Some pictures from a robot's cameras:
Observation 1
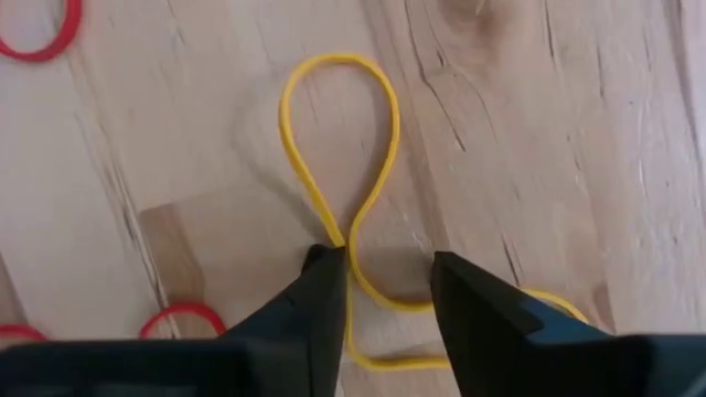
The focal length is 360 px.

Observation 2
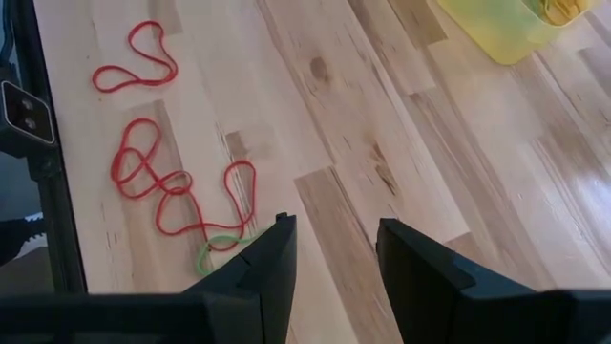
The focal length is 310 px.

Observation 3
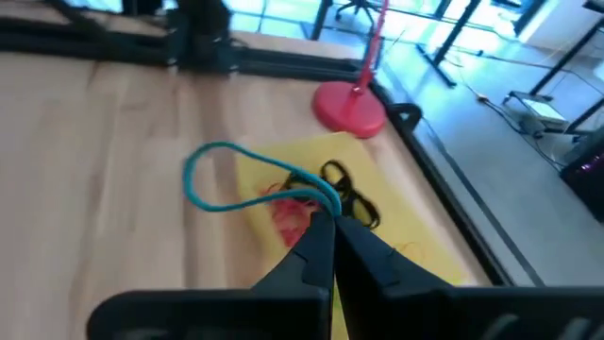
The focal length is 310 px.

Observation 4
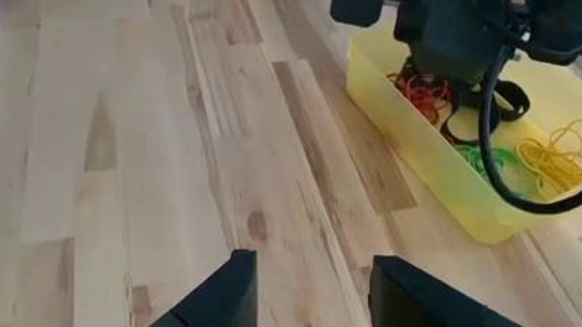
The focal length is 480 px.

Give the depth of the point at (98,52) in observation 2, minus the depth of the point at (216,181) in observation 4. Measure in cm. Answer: -14.2 cm
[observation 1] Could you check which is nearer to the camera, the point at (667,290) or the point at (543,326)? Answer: the point at (543,326)
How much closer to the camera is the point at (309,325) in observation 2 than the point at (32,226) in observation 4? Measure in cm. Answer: 15.1 cm
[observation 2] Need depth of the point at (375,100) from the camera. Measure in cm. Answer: 30.9 cm
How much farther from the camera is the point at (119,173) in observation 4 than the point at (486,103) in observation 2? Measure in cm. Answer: 12.0 cm
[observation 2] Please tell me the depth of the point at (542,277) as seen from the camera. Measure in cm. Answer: 26.8 cm
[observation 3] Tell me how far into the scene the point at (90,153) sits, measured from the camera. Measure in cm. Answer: 38.5 cm
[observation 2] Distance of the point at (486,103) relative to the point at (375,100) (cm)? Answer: 11.7 cm
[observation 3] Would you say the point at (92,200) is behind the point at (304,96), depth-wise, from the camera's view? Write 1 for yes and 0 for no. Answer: 0
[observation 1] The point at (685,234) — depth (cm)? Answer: 9.5 cm
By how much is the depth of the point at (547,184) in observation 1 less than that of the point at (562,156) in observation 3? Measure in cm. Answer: 263.4 cm
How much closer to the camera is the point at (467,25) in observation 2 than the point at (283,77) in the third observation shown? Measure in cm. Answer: 29.5 cm
